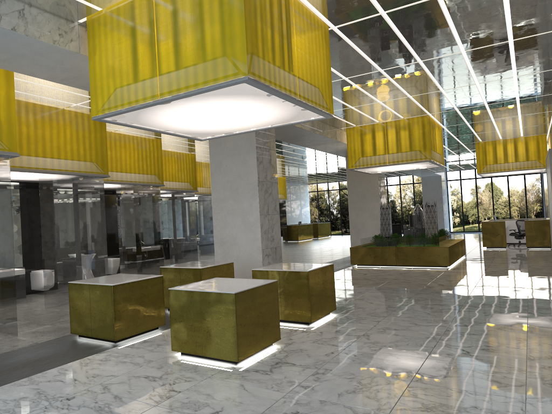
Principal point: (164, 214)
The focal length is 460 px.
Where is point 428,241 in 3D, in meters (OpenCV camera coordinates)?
(10.48, 1.10, 18.22)

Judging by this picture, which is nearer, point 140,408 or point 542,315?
point 140,408

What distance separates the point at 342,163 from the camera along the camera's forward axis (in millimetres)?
32837

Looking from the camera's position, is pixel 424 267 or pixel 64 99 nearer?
pixel 64 99

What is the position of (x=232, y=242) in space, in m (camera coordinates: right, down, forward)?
(2.07, 0.86, 13.95)

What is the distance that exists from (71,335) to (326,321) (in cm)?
542

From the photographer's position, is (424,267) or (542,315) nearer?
(542,315)

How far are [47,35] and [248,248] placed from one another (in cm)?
840

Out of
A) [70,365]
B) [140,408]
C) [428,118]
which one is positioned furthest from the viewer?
[428,118]

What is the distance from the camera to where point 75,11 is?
25.4 ft

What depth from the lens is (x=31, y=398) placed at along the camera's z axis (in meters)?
6.16

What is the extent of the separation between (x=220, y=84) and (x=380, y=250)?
15345mm

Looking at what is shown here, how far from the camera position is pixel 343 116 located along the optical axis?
670 inches

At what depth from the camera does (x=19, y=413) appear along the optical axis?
567 centimetres

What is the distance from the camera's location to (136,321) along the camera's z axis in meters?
9.11

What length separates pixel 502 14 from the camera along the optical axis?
28.6 ft

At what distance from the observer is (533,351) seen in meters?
7.11

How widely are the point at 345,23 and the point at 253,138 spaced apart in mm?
4923

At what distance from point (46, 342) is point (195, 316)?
11.4ft

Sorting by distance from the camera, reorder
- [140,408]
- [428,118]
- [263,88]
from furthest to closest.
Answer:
[428,118]
[263,88]
[140,408]

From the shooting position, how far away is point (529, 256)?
20.3 meters

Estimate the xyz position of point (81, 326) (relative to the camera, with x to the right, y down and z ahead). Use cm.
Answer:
(-167, 226, 921)

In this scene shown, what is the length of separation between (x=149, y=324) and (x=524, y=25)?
9.71 metres
